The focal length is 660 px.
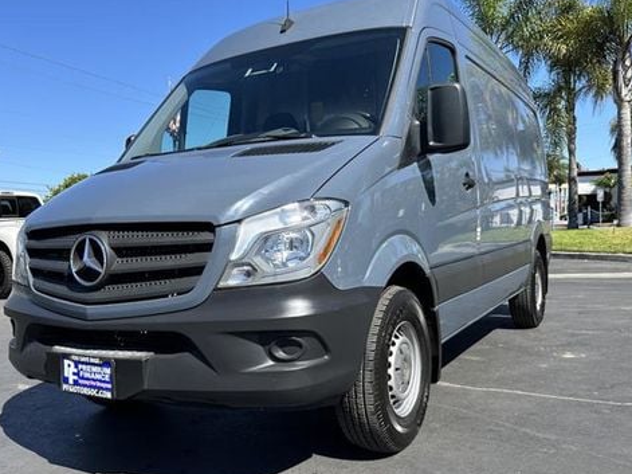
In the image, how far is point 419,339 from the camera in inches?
142

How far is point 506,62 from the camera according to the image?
22.0 feet

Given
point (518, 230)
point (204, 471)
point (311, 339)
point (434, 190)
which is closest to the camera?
point (311, 339)

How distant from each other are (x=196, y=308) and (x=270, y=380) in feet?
1.43

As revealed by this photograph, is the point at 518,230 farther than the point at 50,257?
Yes

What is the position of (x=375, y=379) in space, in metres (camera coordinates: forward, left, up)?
(3.13, -0.28, -0.67)

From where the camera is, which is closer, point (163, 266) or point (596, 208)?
point (163, 266)

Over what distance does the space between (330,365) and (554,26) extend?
20.8 m

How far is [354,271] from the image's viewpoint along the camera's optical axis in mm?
3021

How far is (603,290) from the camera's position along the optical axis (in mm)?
9768

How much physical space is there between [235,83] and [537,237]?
4.06 m

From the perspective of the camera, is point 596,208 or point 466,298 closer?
point 466,298

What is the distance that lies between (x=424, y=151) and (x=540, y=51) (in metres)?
19.8

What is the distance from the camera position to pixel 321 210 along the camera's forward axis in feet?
9.58

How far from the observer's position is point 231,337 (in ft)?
9.06

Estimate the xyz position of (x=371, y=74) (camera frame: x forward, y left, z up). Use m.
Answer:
(3.92, -0.32, 0.95)

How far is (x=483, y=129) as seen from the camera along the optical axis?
5159mm

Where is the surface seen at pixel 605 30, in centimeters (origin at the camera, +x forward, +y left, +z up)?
(1983, -841, 600)

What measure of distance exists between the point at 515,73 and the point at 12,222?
9.15 metres

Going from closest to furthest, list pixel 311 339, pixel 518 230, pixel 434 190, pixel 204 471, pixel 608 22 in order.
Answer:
pixel 311 339 → pixel 204 471 → pixel 434 190 → pixel 518 230 → pixel 608 22

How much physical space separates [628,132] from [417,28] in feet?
59.0

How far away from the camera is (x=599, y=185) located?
2078 inches

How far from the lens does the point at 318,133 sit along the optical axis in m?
3.78
